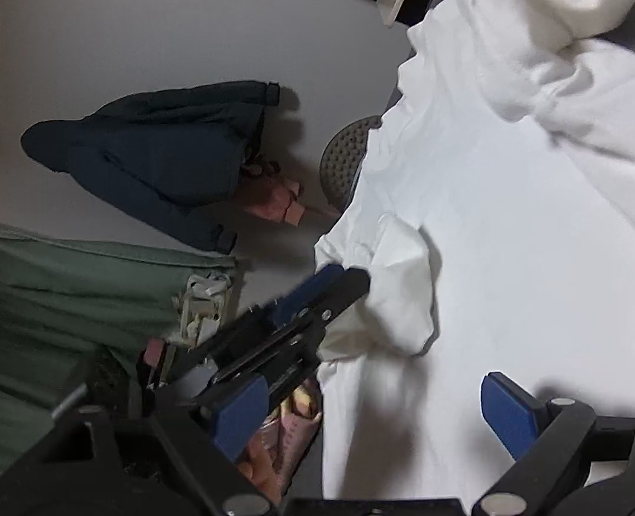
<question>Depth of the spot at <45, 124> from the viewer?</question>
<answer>1.43 m, roughly.</answer>
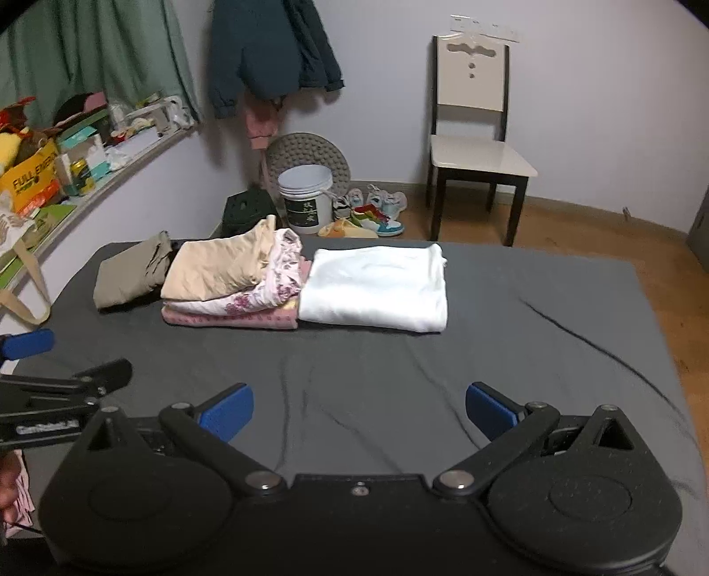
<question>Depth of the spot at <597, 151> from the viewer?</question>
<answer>1.30 m, roughly.</answer>
